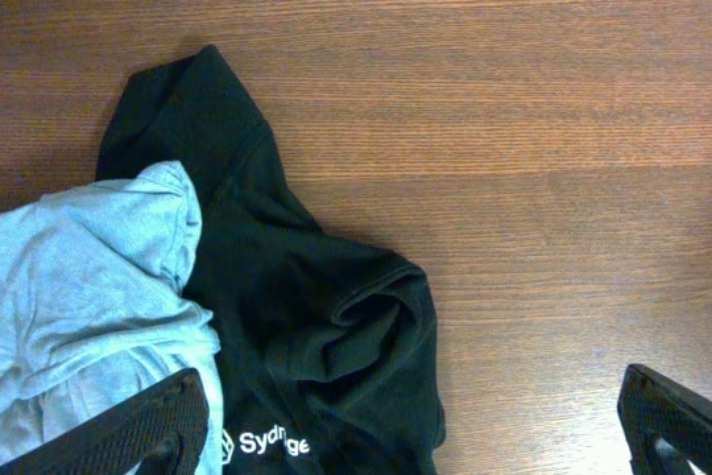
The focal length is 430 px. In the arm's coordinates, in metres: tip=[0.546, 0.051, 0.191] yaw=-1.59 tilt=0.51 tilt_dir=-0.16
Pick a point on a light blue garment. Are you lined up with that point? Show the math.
Light blue garment: pixel (100, 330)
Going straight down, the gripper lands at: (393, 306)
Error right in the picture ≈ -0.163 m
Error up in the picture ≈ -0.012 m
Picture right, in the arm's axes = (cos(yaw), sin(yaw)) = (cos(-1.59), sin(-1.59)) = (-0.019, -1.000)
Picture up, in the arm's axes = (-sin(yaw), cos(yaw)) = (1.000, -0.019)
Move = error right × picture right + error up × picture up = -0.163 × (-0.019, -1.000) + (-0.012) × (1.000, -0.019) = (-0.009, 0.163) m
Goal = tip + move = (0.546, 0.051) + (-0.009, 0.163) = (0.537, 0.214) m
Length of the move = √((-0.009)² + 0.163²) = 0.163 m
Lined up (within 0.02 m)? 0.163 ≥ 0.02, so no
